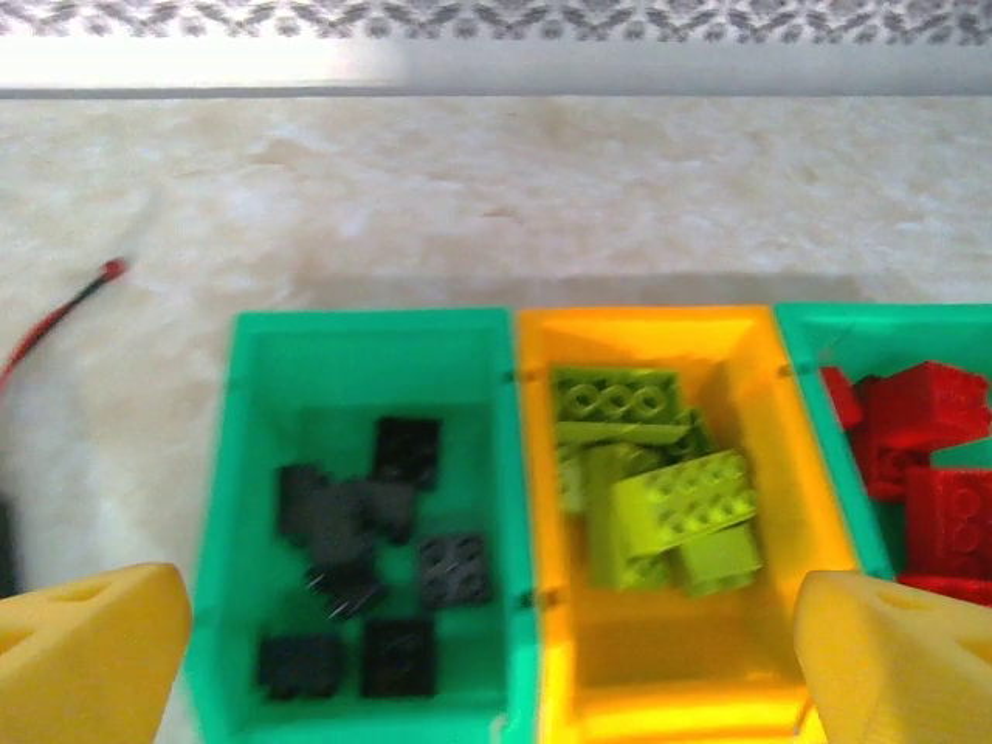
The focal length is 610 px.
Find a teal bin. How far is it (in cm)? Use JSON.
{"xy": [315, 375], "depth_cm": 28.4}
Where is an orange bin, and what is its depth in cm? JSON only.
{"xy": [662, 665], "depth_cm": 27.6}
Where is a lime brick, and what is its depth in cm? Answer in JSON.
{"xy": [718, 561], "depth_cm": 26.8}
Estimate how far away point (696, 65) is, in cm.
45.6
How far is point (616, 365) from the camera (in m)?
0.292
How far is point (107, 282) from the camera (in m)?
0.352
